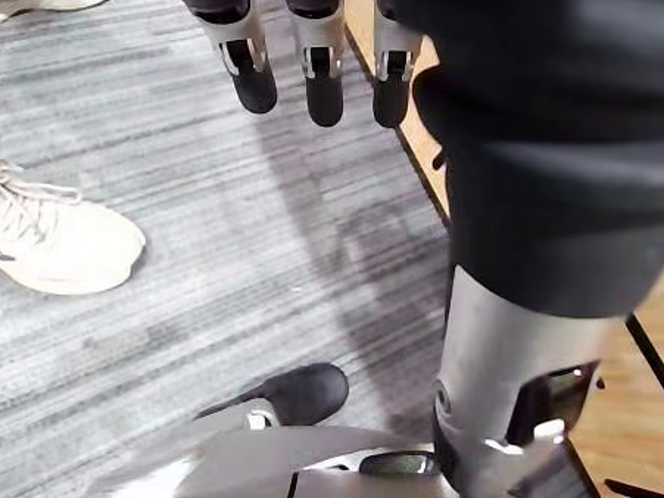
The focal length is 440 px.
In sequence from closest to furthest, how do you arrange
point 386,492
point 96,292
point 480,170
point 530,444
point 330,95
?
point 480,170 < point 530,444 < point 386,492 < point 330,95 < point 96,292

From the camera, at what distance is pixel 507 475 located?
3.75 inches

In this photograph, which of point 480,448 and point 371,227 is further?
point 371,227

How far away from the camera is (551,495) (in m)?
0.576

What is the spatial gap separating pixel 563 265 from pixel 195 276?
56.9 centimetres

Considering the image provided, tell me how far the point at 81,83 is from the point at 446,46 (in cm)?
72.7

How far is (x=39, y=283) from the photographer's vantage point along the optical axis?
1.802 feet

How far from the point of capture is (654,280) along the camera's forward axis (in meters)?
0.065

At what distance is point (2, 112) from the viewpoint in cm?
62.2

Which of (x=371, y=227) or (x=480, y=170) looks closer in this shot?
(x=480, y=170)

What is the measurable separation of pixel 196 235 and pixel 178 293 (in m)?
0.080

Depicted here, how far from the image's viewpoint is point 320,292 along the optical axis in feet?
2.000

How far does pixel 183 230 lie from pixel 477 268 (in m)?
0.580

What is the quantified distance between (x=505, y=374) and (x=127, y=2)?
824mm

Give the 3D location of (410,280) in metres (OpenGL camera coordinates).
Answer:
(0.113, -0.045, -0.635)

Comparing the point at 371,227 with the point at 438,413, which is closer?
the point at 438,413

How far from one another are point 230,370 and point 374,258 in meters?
0.238

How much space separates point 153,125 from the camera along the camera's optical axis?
0.648m

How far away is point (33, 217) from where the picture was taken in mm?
546

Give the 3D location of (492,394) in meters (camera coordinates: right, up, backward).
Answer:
(0.030, -0.027, -0.081)

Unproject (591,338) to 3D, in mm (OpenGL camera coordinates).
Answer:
(42, -14, -69)

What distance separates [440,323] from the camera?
0.621 meters

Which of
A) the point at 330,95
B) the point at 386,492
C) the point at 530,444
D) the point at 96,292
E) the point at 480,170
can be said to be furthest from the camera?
the point at 96,292
